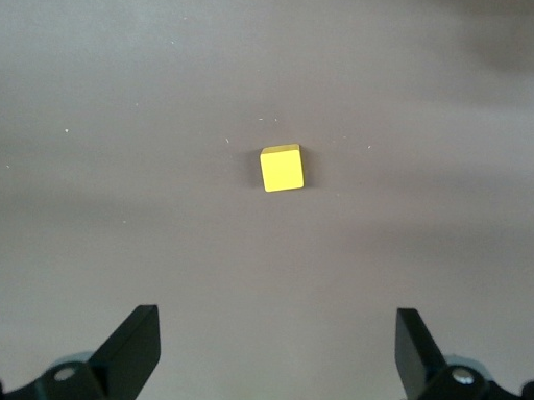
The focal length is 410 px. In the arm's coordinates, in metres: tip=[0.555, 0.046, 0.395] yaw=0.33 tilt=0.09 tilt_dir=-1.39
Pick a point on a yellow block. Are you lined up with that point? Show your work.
Yellow block: at (281, 159)
Spot straight below the gripper: (300, 162)
Offset right in the picture ≈ -0.024 m
Offset up in the picture ≈ 0.003 m
Picture right, in the arm's axes = (cos(yaw), sin(yaw)) = (cos(0.33), sin(0.33)) = (0.946, 0.324)
Picture up, in the arm's axes = (-sin(yaw), cos(yaw)) = (-0.324, 0.946)
Move = offset right × picture right + offset up × picture up = -0.024 × (0.946, 0.324) + 0.003 × (-0.324, 0.946) = (-0.024, -0.005) m
Goal = tip + move = (0.555, 0.046) + (-0.024, -0.005) = (0.531, 0.041) m
Length of the move = √((-0.024)² + (-0.005)²) = 0.025 m
Lined up (within 0.02 m)? 0.025 ≥ 0.02, so no
